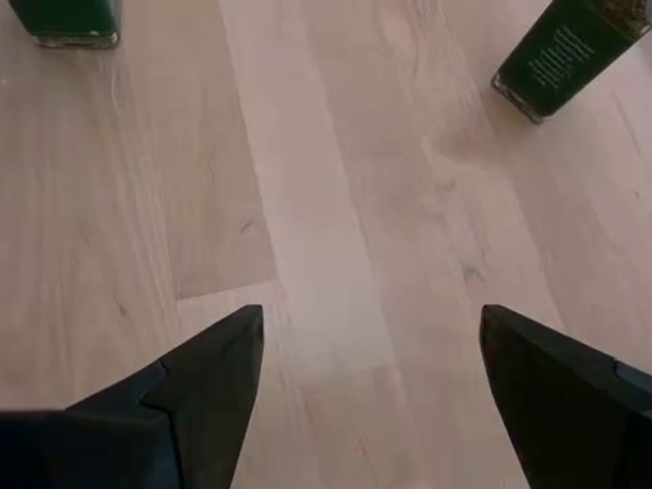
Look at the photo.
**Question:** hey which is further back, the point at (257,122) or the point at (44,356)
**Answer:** the point at (257,122)

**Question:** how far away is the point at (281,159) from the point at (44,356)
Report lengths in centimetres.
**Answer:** 13.9 cm

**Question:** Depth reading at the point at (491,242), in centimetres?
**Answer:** 23.5 cm

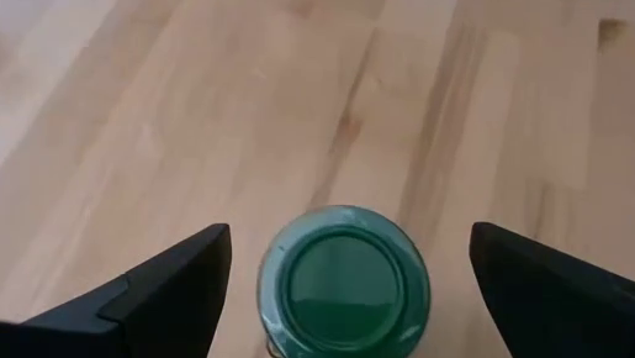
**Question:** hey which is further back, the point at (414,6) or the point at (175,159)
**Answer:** the point at (414,6)

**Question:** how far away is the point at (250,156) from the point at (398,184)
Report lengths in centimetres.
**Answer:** 8.7 cm

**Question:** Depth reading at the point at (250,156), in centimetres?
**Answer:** 23.5 cm

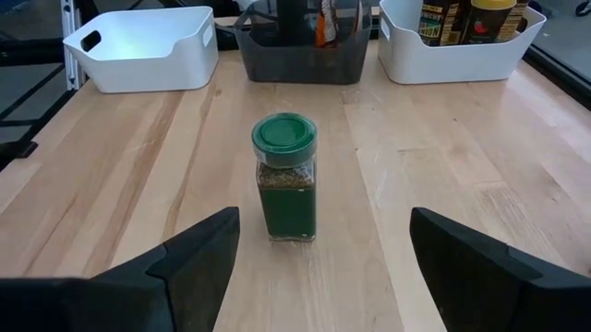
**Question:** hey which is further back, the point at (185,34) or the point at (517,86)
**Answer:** the point at (185,34)

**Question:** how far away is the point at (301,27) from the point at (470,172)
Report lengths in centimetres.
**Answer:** 34.3 cm

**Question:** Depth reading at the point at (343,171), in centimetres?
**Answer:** 32.1 cm

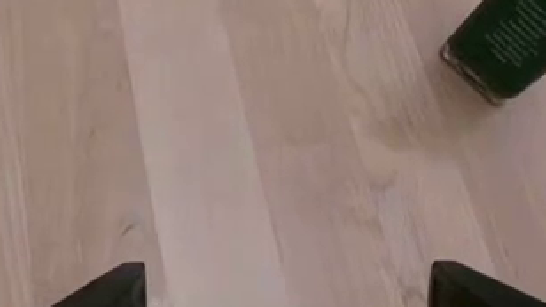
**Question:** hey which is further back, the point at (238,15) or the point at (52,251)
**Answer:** the point at (238,15)

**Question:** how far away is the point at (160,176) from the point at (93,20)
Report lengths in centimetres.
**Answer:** 7.8 cm

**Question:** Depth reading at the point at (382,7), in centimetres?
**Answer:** 29.6 cm

